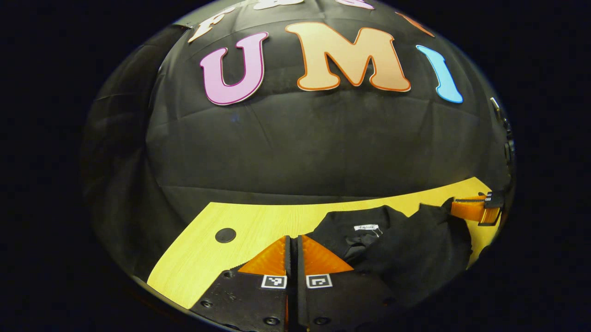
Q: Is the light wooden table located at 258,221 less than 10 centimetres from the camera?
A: no
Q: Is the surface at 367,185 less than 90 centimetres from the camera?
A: yes
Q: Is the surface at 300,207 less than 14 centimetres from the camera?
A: no
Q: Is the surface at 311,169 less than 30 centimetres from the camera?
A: no
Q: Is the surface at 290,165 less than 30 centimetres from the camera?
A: no
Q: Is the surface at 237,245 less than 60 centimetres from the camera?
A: yes
